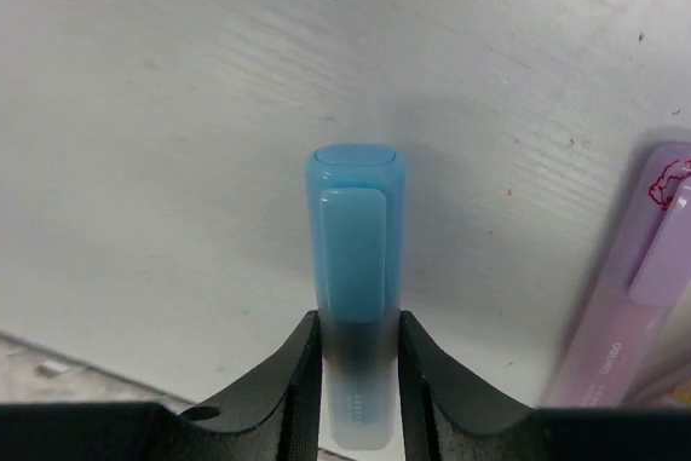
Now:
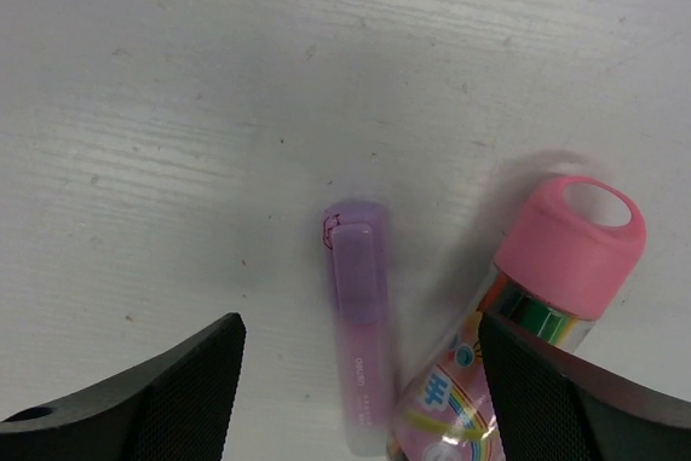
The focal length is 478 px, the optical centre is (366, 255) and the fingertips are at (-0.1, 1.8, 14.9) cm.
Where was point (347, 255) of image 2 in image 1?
out of view
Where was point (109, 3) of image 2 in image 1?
out of view
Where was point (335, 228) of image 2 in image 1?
[687, 179]
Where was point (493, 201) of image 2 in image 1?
out of view
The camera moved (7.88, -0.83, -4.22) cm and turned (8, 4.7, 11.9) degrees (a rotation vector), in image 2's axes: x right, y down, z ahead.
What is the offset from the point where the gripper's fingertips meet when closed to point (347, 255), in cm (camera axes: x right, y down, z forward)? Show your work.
Same point in image 1: out of view, so can't triangulate
Estimated depth: about 17.6 cm
Right of the camera = (x - centre x) * depth / focal length = (347 - 366) * 17.6 / 478 = -0.7 cm
Down from the camera = (y - centre y) * depth / focal length = (255 - 255) * 17.6 / 478 = 0.0 cm
From the fingertips = (right, down, depth) - fingertips = (-0.7, 0.0, 17.6) - (-0.1, 1.8, 14.9) = (-0.6, -1.8, 2.7) cm
Would closing now pinch that exact spot? no
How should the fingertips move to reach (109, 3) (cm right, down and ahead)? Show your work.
Same point in image 1: out of view, so can't triangulate
Estimated depth: about 15.4 cm
Right of the camera: about -8.4 cm
Down from the camera: about -8.3 cm
From the fingertips = (right, down, depth) - fingertips = (-8.4, -8.3, 15.4) - (-0.1, 1.8, 14.9) = (-8.3, -10.1, 0.5) cm
Would closing now pinch that exact spot? no
